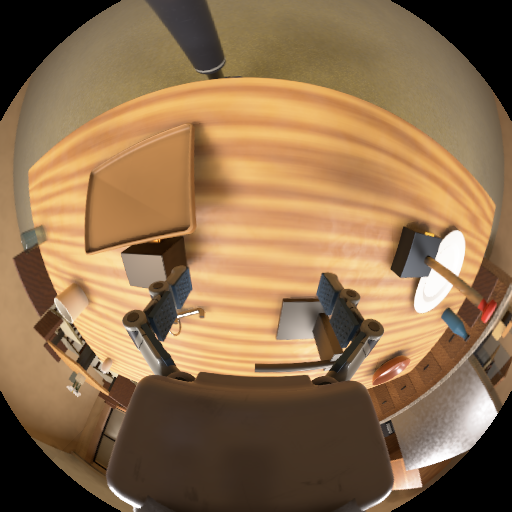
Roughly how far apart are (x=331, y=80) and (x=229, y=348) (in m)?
1.44

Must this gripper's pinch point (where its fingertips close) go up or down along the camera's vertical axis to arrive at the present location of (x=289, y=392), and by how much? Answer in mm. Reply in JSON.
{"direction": "down", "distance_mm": 19}

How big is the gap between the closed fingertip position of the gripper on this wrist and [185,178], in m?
0.17

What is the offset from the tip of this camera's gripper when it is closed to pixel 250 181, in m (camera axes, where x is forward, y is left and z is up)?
(0.104, 0.007, 0.131)

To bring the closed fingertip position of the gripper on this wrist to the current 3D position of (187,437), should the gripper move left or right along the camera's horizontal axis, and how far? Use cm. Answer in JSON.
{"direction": "left", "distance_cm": 1.6}

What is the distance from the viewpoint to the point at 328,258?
11.59 inches

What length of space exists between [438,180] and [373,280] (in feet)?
0.97

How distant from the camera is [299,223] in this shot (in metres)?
0.27

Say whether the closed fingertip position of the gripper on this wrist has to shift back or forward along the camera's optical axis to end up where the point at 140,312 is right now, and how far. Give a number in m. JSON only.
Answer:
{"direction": "back", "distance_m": 0.060}

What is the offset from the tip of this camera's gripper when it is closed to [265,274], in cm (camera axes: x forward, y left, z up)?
(17.0, -1.8, -1.2)

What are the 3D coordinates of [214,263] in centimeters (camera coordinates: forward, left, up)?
(30.0, 7.3, -1.3)

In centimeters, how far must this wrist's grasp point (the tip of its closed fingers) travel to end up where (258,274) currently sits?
17.0

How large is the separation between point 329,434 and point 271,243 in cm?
26.8

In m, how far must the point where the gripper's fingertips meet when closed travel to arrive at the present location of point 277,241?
0.15

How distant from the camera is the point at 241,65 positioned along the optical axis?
58.4 cm

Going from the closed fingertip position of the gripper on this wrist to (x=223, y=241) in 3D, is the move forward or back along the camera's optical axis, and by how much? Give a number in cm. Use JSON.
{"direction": "forward", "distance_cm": 14.4}

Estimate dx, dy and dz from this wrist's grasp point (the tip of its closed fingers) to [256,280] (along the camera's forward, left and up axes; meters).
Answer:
(0.175, -0.002, -0.024)

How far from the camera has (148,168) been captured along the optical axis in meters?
0.20

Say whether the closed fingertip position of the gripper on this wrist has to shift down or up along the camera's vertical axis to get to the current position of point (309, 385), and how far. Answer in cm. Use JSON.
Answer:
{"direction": "down", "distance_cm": 2.1}

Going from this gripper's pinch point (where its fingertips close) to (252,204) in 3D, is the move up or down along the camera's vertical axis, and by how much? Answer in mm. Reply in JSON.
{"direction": "up", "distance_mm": 99}
